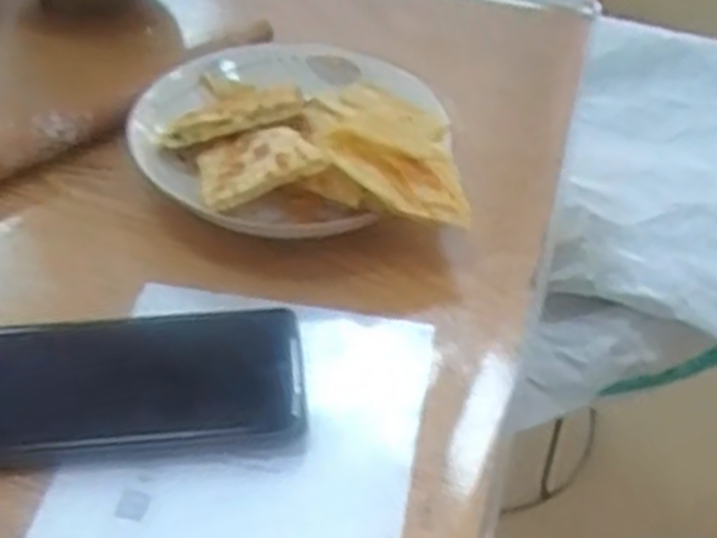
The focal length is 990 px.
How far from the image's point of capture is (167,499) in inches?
16.23

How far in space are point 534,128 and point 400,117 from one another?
4.01 inches

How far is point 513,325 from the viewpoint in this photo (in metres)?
0.496

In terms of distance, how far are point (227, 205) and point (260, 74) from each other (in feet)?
0.461

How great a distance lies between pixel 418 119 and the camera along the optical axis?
1.805 feet

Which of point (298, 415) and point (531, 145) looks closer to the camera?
point (298, 415)

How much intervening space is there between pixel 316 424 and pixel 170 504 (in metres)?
0.070

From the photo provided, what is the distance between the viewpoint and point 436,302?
51.4cm

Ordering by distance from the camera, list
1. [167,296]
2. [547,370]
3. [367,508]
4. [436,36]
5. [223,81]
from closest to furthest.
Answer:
[367,508]
[167,296]
[223,81]
[436,36]
[547,370]

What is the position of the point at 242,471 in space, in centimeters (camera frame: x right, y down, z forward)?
(-4.9, 8.6, 42.4)

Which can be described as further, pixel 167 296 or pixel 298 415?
pixel 167 296

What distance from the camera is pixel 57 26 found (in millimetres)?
706

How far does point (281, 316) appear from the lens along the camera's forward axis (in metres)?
0.475

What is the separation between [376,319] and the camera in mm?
496

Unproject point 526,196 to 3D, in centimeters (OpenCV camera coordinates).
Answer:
(9.7, -4.2, 56.7)

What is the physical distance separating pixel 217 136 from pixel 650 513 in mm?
1047

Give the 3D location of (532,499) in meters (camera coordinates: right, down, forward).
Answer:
(0.225, 0.298, 1.277)

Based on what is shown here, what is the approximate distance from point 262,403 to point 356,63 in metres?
0.249

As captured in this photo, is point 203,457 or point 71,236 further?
point 71,236

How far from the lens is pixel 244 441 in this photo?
42.6cm

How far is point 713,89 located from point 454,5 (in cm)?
49.9

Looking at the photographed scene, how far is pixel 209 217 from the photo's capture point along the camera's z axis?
51.3 cm

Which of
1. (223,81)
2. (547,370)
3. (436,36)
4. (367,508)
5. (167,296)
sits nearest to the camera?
(367,508)
